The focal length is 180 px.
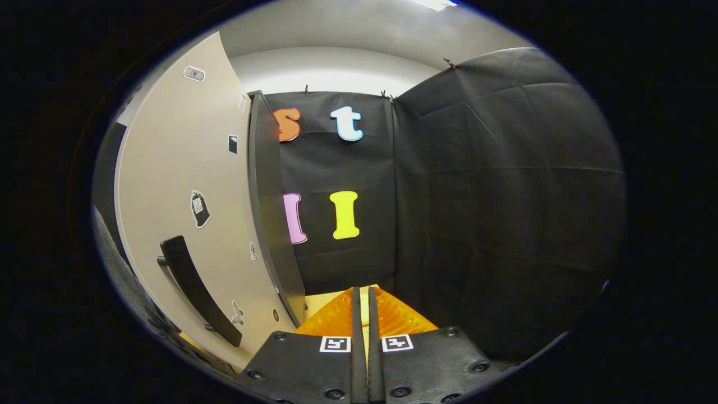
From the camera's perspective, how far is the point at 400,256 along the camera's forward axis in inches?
42.86

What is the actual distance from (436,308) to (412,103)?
135.0cm

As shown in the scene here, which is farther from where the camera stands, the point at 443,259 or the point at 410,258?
the point at 410,258

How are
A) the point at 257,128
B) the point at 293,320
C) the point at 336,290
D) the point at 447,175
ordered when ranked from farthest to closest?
1. the point at 336,290
2. the point at 447,175
3. the point at 293,320
4. the point at 257,128

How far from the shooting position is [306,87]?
865 mm

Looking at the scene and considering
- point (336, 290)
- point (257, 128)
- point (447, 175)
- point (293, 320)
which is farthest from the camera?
point (336, 290)

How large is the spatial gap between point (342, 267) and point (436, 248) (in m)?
0.544

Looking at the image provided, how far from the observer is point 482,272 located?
1.899ft

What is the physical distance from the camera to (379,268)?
1.082 m

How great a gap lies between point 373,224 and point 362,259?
248 millimetres

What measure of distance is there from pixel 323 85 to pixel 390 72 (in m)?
0.592

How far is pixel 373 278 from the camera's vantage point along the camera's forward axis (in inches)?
42.33

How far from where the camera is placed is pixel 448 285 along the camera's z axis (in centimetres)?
74.7

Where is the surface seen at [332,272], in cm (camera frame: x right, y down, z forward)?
(-16.4, 44.2, 98.3)

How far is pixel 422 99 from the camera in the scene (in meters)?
0.787

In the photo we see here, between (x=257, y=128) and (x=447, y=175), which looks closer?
(x=257, y=128)

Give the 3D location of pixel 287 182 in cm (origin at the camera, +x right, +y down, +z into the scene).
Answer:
(-37.6, -13.9, 87.0)

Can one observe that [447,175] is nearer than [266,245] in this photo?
No

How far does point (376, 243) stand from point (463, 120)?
88.1 cm

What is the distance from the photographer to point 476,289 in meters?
0.591

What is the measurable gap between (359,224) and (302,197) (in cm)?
35.9

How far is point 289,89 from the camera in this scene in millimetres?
841

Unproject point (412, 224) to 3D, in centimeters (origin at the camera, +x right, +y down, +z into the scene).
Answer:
(29.5, 11.9, 99.9)
